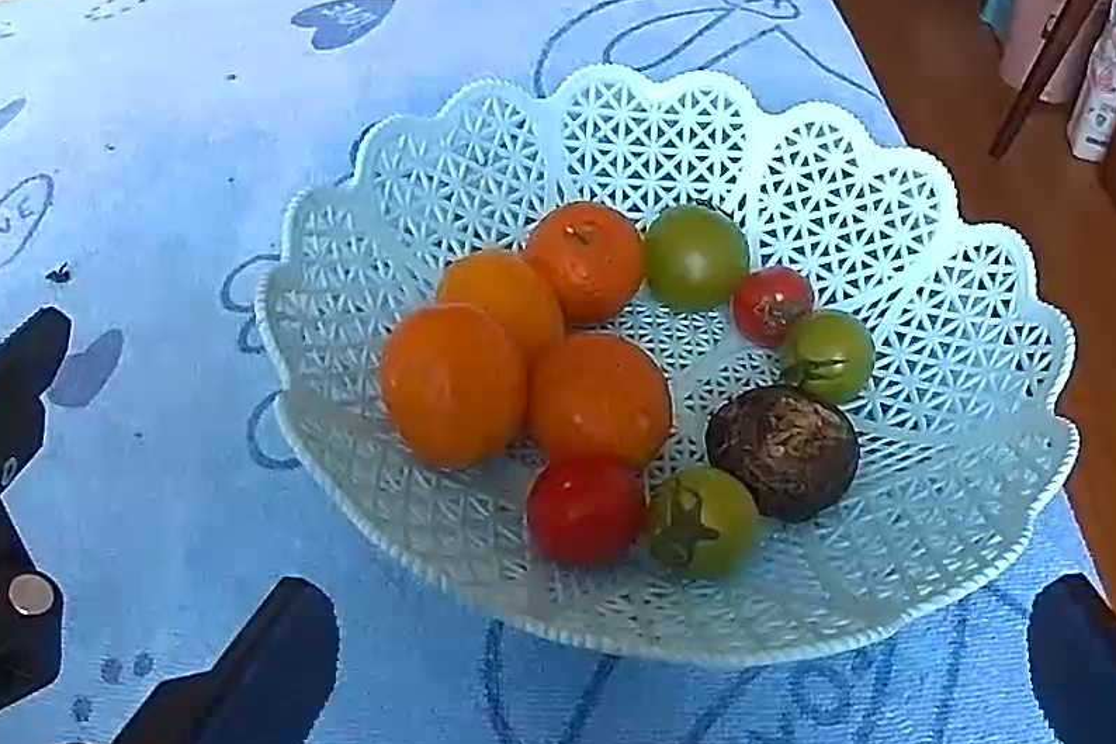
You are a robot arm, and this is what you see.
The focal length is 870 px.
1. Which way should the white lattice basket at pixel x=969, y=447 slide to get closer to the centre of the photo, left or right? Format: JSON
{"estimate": "left"}
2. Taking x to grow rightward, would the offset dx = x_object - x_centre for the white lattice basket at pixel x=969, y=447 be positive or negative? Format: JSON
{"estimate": "positive"}
